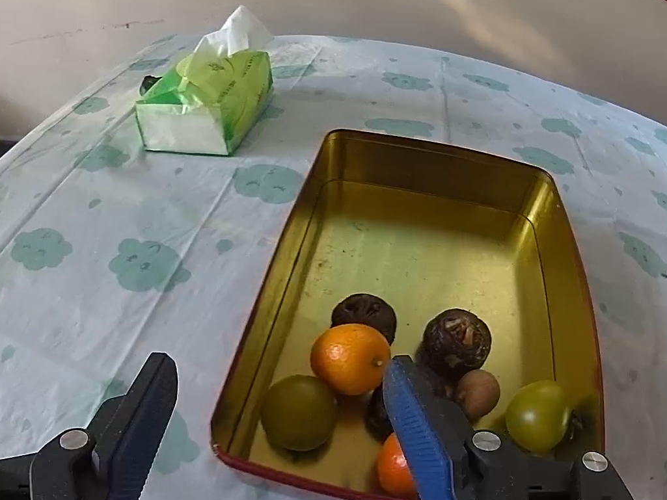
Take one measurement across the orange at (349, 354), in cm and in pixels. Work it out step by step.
Actual size ≈ 3.3 cm
Opposite edges: (335, 391), (362, 324)
Size in the image = √((362 − 335)² + (391 − 324)²) = 72 px
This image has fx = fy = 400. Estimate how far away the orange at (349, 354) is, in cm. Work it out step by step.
Distance from the camera = focal length × actual size ÷ size in the image = 400 × 3.3 ÷ 72 = 18.3 cm
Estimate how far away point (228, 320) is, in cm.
23.6
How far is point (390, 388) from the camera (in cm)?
10.9
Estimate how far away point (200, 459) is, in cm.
18.1
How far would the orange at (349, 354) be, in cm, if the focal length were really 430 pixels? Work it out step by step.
Distance from the camera = focal length × actual size ÷ size in the image = 430 × 3.3 ÷ 72 = 19.7 cm
